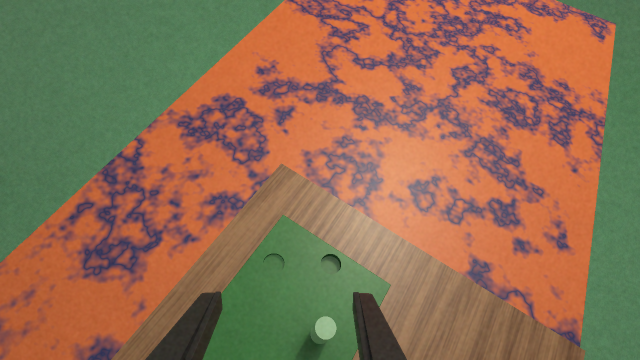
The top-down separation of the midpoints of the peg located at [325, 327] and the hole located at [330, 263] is 0.063 meters.
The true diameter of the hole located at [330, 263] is 0.020 meters.
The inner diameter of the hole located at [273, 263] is 0.021 meters.
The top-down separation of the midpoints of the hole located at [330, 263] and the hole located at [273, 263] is 0.055 meters.
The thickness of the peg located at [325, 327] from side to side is 0.017 meters.
